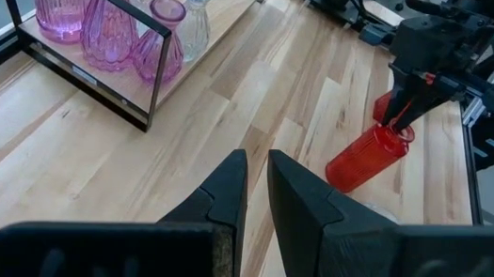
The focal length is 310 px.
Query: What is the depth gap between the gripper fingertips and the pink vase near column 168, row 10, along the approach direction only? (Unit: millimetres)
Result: 229 mm
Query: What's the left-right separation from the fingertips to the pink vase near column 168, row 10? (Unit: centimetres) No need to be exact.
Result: left 8 cm
